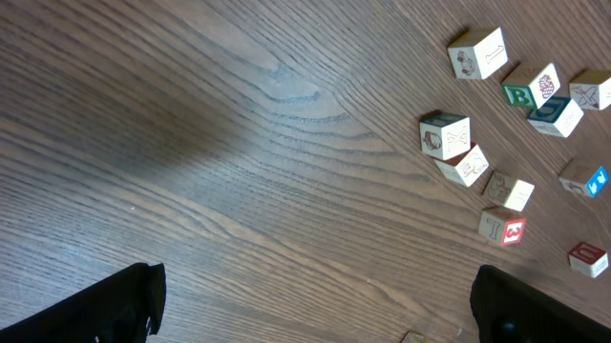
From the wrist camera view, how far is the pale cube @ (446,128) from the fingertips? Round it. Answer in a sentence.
The gap from the gripper tips to the pale cube @ (446,128) is around 22 cm.
